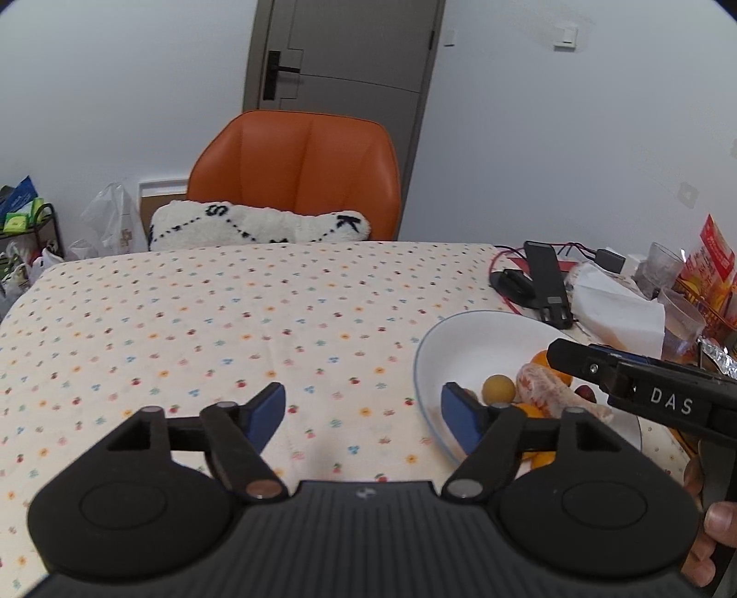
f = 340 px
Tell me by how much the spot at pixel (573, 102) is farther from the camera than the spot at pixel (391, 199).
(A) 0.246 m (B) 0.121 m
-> (B) 0.121 m
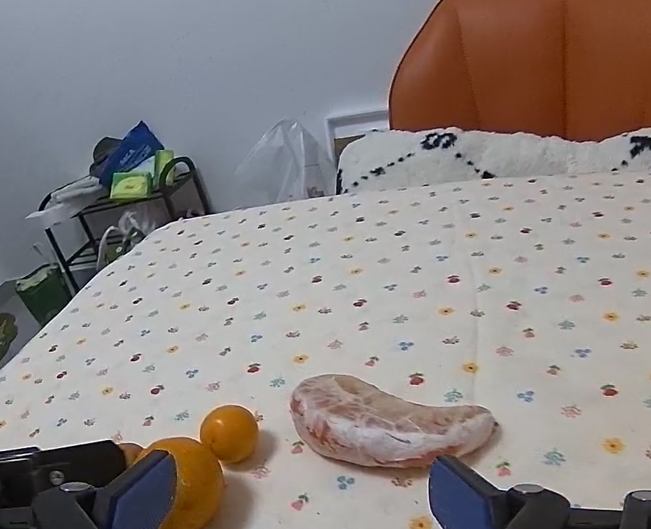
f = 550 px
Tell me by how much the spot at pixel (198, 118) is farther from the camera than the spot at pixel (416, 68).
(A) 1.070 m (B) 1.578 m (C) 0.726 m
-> (A) 1.070 m
